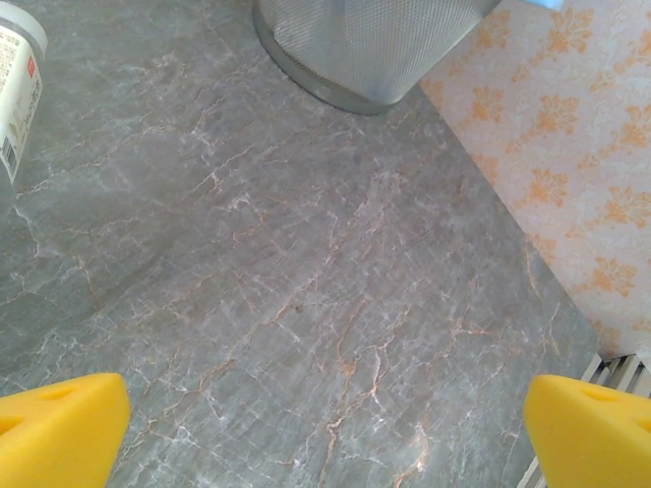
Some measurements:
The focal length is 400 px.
Depth of the white label @ (x=21, y=86) from the viewer? -> About 9.0 in.
The gripper needs to line up with the white label @ (x=21, y=86); what side-to-side move does that take? -> 6.9 in to the left.
